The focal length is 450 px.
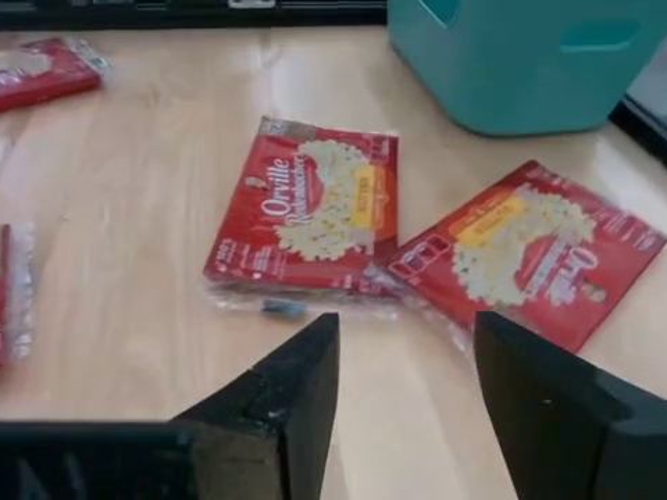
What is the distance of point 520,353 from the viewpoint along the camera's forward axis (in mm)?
79

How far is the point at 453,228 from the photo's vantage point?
268 millimetres

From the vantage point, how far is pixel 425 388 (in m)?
0.21

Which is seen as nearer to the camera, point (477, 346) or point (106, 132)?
point (477, 346)

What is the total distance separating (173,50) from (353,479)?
43.7 centimetres

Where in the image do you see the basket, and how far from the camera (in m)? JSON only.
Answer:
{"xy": [527, 70], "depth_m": 0.310}

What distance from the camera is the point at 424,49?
0.37 m

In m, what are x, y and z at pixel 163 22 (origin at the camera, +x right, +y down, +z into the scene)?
(-0.181, -0.243, 0.491)

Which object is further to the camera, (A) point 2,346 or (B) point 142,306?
(B) point 142,306

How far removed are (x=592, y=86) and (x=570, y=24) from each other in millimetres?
69

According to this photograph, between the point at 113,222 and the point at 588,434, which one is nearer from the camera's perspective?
the point at 588,434

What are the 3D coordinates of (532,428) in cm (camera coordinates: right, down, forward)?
(3.4, 3.1, 7.4)

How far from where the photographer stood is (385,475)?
0.598 feet

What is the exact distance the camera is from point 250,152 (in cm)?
31.2

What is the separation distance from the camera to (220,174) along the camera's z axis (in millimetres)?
319

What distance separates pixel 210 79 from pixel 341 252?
0.25m

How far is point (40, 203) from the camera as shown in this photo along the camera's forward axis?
29.2 centimetres

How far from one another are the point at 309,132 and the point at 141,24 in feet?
0.93
